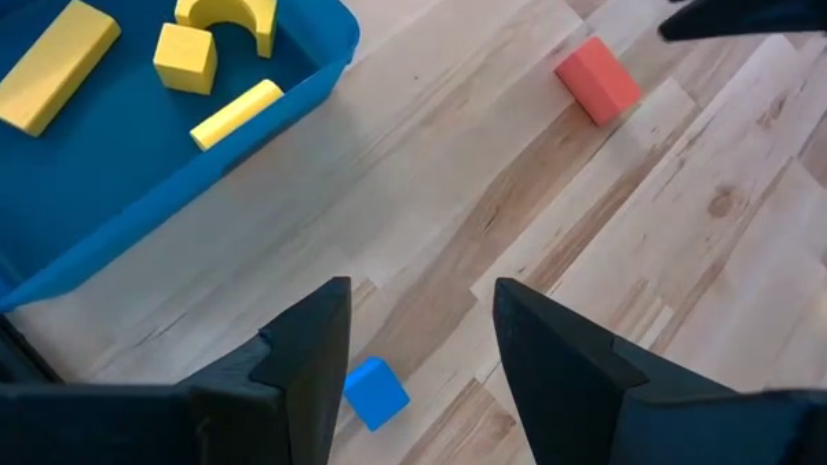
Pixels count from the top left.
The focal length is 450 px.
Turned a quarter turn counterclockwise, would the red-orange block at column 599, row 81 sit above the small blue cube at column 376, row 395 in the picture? yes
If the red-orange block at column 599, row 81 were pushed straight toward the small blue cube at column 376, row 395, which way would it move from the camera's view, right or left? left
